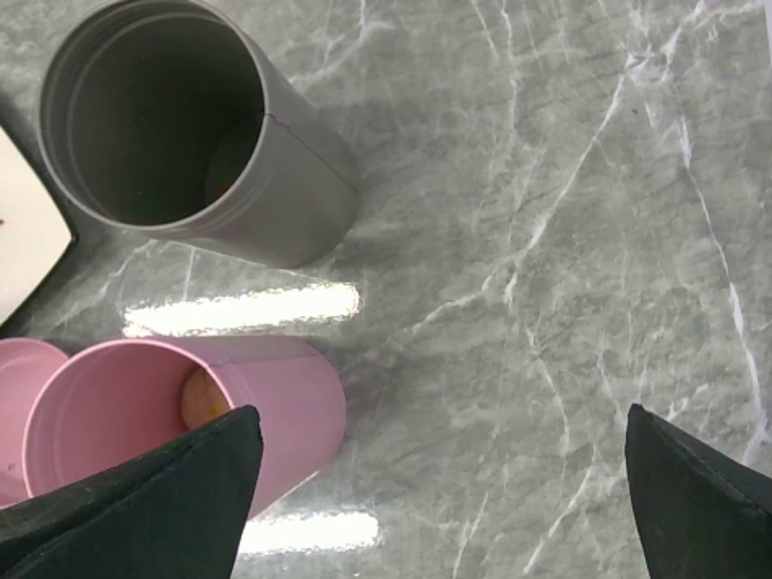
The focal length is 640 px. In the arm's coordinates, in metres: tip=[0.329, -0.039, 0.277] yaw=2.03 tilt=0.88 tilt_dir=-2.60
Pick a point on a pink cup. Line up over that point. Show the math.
Pink cup: at (141, 428)
Where the gripper would land: (499, 370)
Gap right in the picture: about -0.201 m
Gap up in the picture: about -0.030 m
Picture right, in the arm's axes = (cos(yaw), sin(yaw)) = (cos(2.03), sin(2.03)) = (-0.443, 0.896)
Picture up, in the arm's axes = (-sin(yaw), cos(yaw)) = (-0.896, -0.443)
Move = gap right * picture right + gap up * picture up = -0.201 * (-0.443, 0.896) + (-0.030) * (-0.896, -0.443) = (0.116, -0.167) m
Goal = tip + move = (0.329, -0.039) + (0.116, -0.167) = (0.445, -0.206) m
Length of the move = sqrt(0.116^2 + (-0.167)^2) = 0.203 m
Lined up before the move (within 0.02 m)? 0.203 >= 0.02, so no
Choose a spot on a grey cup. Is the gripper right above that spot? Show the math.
Grey cup: at (158, 112)
Where the gripper would land: (499, 370)
Gap right in the picture: about -0.179 m
Gap up in the picture: about 0.144 m
Picture right, in the arm's axes = (cos(yaw), sin(yaw)) = (cos(2.03), sin(2.03)) = (-0.443, 0.896)
Picture up, in the arm's axes = (-sin(yaw), cos(yaw)) = (-0.896, -0.443)
Move = gap right * picture right + gap up * picture up = -0.179 * (-0.443, 0.896) + 0.144 * (-0.896, -0.443) = (-0.050, -0.224) m
Goal = tip + move = (0.329, -0.039) + (-0.050, -0.224) = (0.279, -0.263) m
Length of the move = sqrt((-0.050)^2 + (-0.224)^2) = 0.230 m
Lined up (within 0.02 m)? 0.230 >= 0.02, so no
